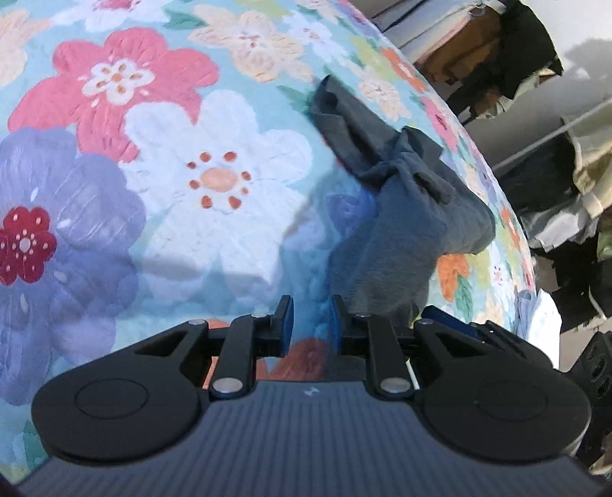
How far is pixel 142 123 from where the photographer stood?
169 millimetres

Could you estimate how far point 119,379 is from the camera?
0.175 feet

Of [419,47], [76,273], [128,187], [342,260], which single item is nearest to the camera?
[76,273]

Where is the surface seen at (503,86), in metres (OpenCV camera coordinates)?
(0.777, -0.606, 0.814)

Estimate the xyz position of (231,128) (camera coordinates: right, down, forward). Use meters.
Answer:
(-0.063, -0.090, 0.214)

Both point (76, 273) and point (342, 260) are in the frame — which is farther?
point (342, 260)

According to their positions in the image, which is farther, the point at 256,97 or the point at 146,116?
the point at 256,97

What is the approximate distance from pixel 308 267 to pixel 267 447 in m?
0.176

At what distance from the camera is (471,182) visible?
1.917 feet

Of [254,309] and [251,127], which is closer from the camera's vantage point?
[254,309]

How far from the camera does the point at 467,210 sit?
34.5 centimetres

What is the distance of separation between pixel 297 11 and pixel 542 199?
1351 millimetres

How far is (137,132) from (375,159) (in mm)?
241

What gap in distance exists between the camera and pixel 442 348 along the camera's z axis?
7.4 centimetres

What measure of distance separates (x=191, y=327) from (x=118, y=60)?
231 mm

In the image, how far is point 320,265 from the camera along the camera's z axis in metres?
0.225

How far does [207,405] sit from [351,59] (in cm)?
53.1

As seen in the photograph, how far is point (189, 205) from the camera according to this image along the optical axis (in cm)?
17.5

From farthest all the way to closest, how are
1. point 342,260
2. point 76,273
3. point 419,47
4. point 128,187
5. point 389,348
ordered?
point 419,47
point 342,260
point 128,187
point 76,273
point 389,348

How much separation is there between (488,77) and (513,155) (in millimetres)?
432

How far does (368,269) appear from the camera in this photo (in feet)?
0.662

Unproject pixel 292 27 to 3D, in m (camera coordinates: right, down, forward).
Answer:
(-0.025, -0.327, 0.354)

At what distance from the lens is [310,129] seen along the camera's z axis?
0.274 m
